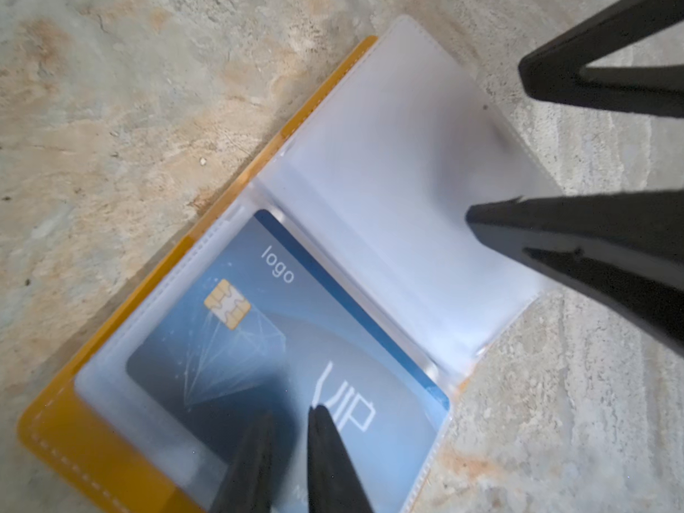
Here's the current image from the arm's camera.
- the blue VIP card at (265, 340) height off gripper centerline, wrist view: 0.4 inches up
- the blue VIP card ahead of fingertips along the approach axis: 0.6 inches
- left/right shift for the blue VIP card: 0.2 inches to the left
